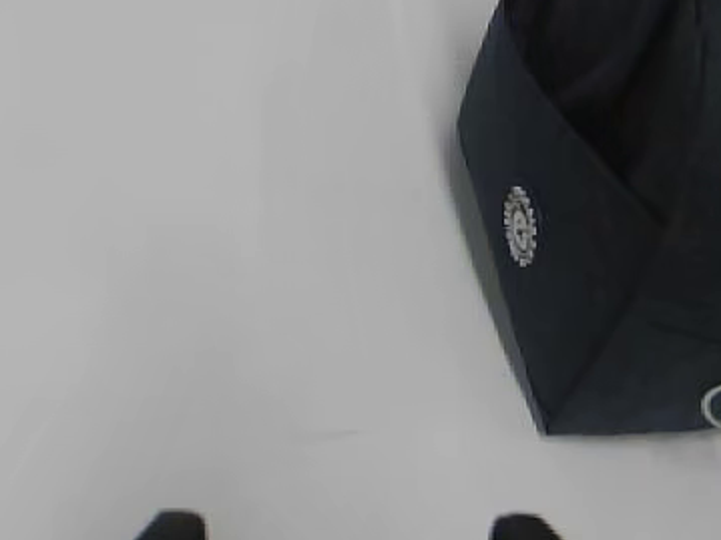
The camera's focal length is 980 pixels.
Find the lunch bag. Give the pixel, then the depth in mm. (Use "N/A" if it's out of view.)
[697, 131], 308 mm
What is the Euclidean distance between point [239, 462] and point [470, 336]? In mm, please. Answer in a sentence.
It comes to 120 mm.
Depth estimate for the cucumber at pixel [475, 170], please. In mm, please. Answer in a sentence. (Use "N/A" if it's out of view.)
N/A
